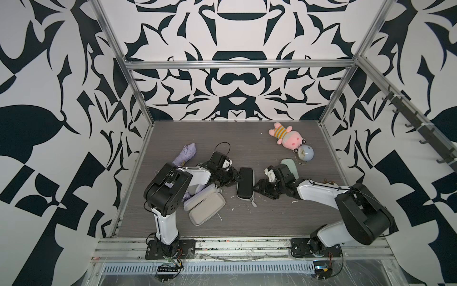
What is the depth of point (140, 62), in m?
0.939
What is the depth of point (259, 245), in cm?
76.3
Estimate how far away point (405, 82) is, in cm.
70.3
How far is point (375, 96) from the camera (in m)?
0.835
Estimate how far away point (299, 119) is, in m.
1.272
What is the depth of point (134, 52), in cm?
90.7
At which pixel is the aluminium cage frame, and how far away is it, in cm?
(357, 61), 90.6 cm
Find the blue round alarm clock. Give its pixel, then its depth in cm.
(305, 153), 97.4 cm
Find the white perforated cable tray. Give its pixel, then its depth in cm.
(249, 267), 71.4 cm
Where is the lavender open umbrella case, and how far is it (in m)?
(211, 205), 0.858 m
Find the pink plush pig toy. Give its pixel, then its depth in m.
(292, 140), 1.048 m
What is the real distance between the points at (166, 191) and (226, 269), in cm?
45.1
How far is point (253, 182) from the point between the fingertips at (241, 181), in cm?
6.2
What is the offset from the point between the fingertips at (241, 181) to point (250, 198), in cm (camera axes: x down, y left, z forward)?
6.9, -4.0, -6.5
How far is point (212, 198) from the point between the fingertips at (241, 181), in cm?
16.5
